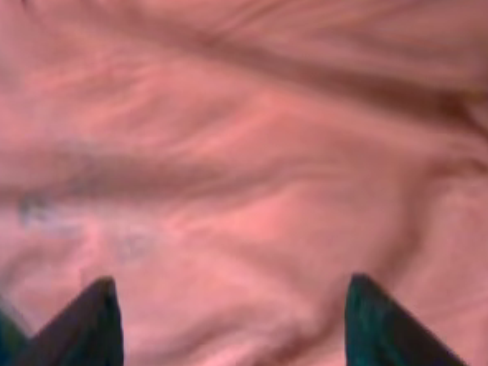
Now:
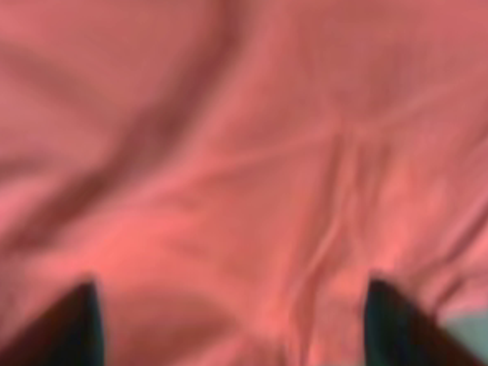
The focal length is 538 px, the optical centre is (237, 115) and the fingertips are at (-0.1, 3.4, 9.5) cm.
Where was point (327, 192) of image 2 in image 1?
[487, 337]
